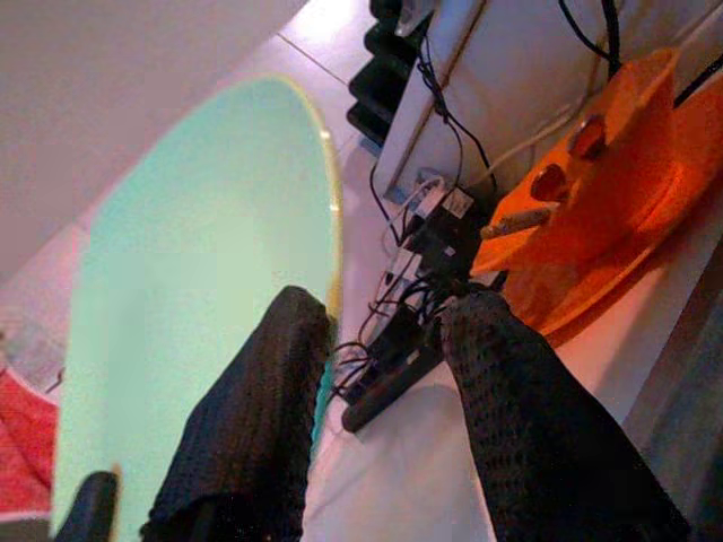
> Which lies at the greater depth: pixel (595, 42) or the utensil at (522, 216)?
pixel (595, 42)
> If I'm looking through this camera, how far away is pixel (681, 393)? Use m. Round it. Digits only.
0.16
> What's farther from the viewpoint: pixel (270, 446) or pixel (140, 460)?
pixel (140, 460)
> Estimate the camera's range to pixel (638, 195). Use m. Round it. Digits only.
0.27
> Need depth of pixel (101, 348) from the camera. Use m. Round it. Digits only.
0.25
